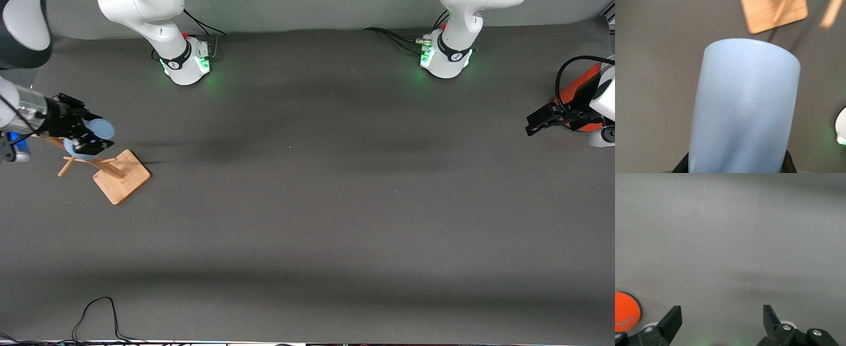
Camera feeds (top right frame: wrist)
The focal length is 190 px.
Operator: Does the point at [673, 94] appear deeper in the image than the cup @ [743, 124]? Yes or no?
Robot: yes
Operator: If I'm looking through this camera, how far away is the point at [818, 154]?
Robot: The point at [818, 154] sits about 64.5 centimeters away.
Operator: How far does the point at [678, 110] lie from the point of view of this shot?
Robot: It's about 54.4 centimeters away.
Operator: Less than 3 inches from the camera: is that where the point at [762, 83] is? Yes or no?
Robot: no
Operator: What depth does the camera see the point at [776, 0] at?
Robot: The depth is 46.8 centimeters.
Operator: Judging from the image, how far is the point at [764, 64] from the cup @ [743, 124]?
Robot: I'd say 3.7 centimeters.
